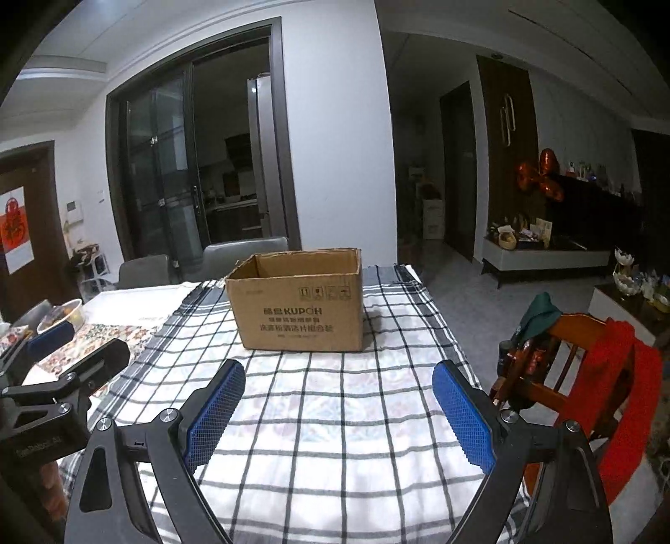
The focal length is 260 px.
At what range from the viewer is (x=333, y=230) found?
154.8cm

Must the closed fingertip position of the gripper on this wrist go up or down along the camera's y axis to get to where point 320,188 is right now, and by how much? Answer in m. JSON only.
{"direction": "up", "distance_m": 0.623}

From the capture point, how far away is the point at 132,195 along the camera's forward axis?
1.491 meters

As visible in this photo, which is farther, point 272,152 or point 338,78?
point 272,152

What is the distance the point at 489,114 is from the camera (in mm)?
1711

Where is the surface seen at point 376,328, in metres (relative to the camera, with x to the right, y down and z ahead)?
(0.077, 0.082, 0.518)

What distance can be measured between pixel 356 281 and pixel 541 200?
2680mm

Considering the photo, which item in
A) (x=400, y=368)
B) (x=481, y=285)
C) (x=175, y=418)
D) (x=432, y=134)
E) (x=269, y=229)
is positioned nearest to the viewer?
(x=175, y=418)

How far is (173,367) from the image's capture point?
0.433 metres

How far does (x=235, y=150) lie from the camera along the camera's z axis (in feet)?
10.417

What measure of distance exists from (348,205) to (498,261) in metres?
1.523

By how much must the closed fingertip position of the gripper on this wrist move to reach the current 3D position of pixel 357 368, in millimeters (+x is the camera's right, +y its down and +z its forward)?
(31, 98, 292)

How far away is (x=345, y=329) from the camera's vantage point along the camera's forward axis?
1.427ft

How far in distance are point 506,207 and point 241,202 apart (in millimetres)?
3337

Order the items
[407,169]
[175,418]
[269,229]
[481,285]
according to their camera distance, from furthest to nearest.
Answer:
[407,169] > [481,285] > [269,229] > [175,418]

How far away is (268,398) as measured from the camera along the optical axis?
37.0cm

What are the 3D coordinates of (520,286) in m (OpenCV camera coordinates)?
(1.802, -0.025, 2.104)

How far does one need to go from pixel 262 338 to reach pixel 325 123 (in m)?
1.304

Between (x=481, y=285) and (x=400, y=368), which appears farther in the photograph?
(x=481, y=285)

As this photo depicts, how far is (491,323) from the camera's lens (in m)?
1.652

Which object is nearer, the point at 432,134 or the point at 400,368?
the point at 400,368

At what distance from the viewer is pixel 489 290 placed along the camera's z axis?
6.886 ft

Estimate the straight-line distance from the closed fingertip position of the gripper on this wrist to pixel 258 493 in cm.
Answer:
24.6

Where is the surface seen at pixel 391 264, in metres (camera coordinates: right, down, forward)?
(0.338, -0.157, 1.642)

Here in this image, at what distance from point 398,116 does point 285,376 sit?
3.840 m

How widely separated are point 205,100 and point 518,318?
4616 millimetres

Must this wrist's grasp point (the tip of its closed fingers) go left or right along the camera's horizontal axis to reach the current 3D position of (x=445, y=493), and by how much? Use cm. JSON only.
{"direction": "right", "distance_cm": 11.9}
